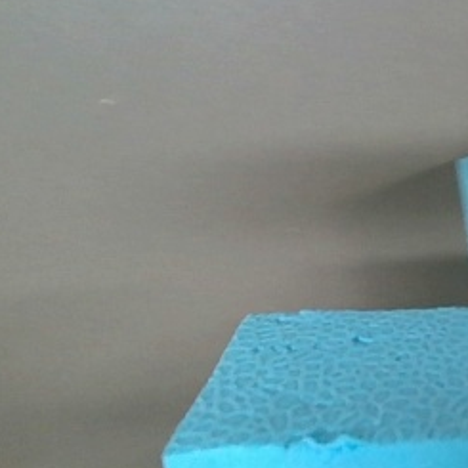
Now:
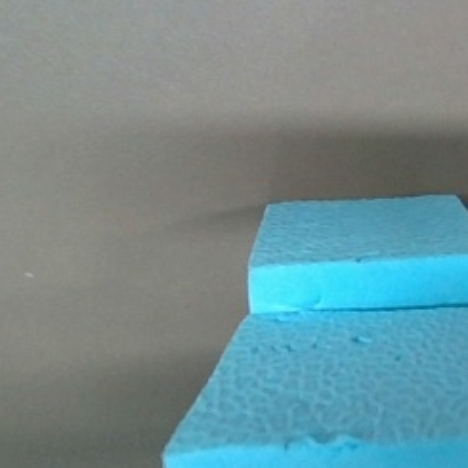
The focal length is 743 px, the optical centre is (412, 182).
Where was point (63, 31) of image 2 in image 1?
[299, 50]
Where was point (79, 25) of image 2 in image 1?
[309, 45]
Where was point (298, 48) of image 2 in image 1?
[466, 43]
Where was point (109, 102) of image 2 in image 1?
[334, 98]
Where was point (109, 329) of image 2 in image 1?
[342, 268]
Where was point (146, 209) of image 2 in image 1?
[364, 174]
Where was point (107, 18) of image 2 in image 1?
[329, 37]
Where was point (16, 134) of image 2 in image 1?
[270, 129]
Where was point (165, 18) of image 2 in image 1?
[369, 32]
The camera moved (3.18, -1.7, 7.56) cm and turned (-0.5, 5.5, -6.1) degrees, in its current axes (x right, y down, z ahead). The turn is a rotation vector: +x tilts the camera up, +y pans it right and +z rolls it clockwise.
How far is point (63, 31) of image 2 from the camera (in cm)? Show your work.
Match in image 1: (299, 50)
Lens distortion: small
Corrected for the turn = (299, 50) rotated by (0.5, -5.5, 6.1) degrees = (240, 25)
Shift in x = 240 - 63 = 177 px
Pixels from centre = 240 - 412 = -172 px
Depth = (focal length × move right - pixels from centre × move ahead) / shift = (743 × 3.18 - (-172) × 7.56) / 177 = (2362.74 - (-1300.32)) / 177 = 3663.06 / 177 = 20.7 cm
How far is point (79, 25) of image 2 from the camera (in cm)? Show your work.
Match in image 1: (309, 45)
Lens distortion: small
Corrected for the turn = (309, 45) rotated by (0.5, -5.5, 6.1) degrees = (251, 22)
Shift in x = 251 - 79 = 172 px
Pixels from centre = 251 - 412 = -161 px
Depth = (focal length × move right - pixels from centre × move ahead) / shift = (743 × 3.18 - (-161) × 7.56) / 172 = (2362.74 - (-1217.16)) / 172 = 3579.9 / 172 = 20.8 cm
